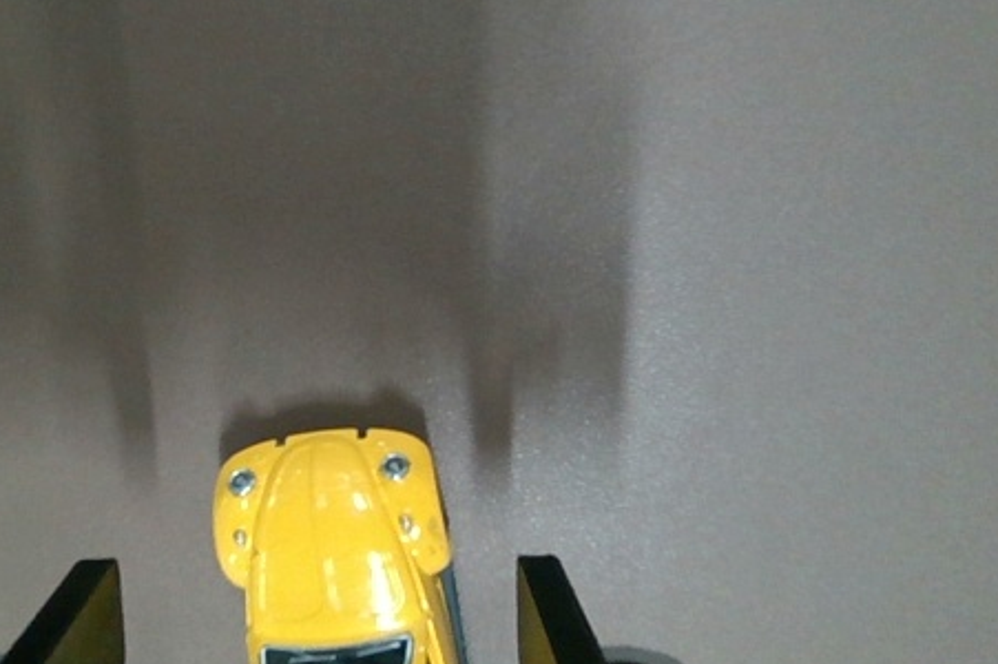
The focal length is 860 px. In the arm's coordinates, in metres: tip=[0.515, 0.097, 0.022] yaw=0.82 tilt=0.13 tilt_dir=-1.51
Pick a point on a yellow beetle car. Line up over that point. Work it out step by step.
Yellow beetle car: at (341, 603)
Going straight down, the gripper lands at: (320, 583)
Gap right in the picture ≈ 0.006 m
Gap up in the picture ≈ 0.003 m
Picture right, in the arm's axes = (cos(yaw), sin(yaw)) = (cos(0.82), sin(0.82)) = (0.682, 0.731)
Picture up, in the arm's axes = (-sin(yaw), cos(yaw)) = (-0.731, 0.682)
Move = gap right × picture right + gap up × picture up = 0.006 × (0.682, 0.731) + 0.003 × (-0.731, 0.682) = (0.002, 0.006) m
Goal = tip + move = (0.515, 0.097) + (0.002, 0.006) = (0.517, 0.103) m
Length of the move = √(0.002² + 0.006²) = 0.006 m
Lined up before the move (within 0.02 m)? 0.006 < 0.02, so yes
